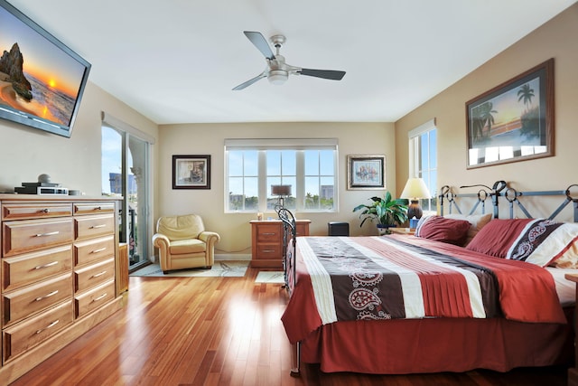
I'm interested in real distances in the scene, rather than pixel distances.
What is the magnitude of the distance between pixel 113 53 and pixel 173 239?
300cm

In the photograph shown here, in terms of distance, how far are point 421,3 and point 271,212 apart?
4030 mm

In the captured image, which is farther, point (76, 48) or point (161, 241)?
point (161, 241)

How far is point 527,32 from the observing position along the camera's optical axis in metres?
2.48

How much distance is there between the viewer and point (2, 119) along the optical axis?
2.31 metres

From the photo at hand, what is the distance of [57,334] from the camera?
2.16 metres

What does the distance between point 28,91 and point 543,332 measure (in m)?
4.20

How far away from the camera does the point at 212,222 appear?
17.8ft

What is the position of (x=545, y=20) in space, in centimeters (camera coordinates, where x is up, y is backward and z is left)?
(141, -232, -210)

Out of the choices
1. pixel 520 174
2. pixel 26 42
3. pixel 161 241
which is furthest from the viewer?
pixel 161 241

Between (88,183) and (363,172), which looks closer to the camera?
(88,183)

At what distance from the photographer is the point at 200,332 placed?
97.1 inches

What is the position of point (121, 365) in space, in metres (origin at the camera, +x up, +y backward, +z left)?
(-1.20, -1.97, 1.16)

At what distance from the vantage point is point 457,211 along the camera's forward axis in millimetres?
3568

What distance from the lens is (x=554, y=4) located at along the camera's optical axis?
2125 millimetres

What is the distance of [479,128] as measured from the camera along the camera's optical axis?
10.3 ft

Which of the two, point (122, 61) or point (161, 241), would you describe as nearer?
point (122, 61)

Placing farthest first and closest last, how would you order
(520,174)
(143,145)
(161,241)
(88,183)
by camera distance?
1. (143,145)
2. (161,241)
3. (88,183)
4. (520,174)

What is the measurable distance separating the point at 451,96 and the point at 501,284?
9.02ft

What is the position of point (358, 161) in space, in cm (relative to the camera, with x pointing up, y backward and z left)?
(61, -543, -134)

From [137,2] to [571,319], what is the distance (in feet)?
12.1

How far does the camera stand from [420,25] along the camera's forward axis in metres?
2.38

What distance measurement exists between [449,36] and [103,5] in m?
2.85
